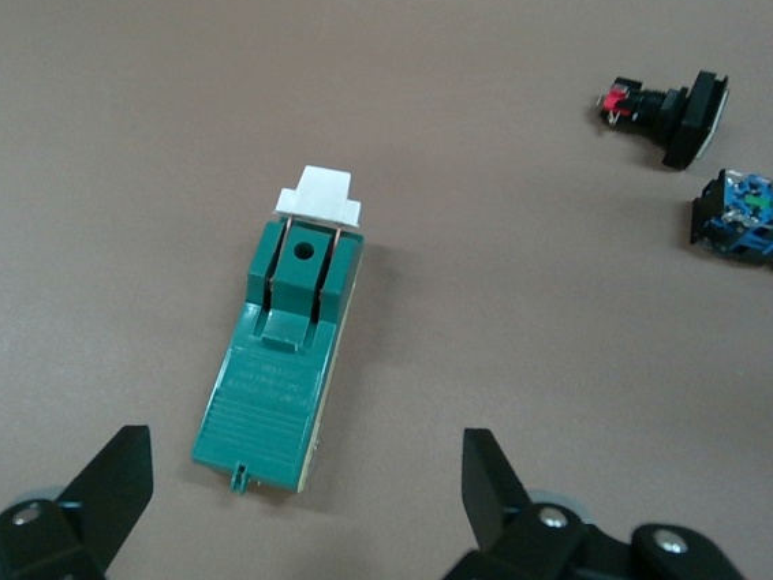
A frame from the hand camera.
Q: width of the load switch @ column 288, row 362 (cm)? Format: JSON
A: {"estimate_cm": 4}
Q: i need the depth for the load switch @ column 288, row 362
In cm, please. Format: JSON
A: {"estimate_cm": 22}
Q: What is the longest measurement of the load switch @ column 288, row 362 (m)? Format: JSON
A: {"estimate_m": 0.14}
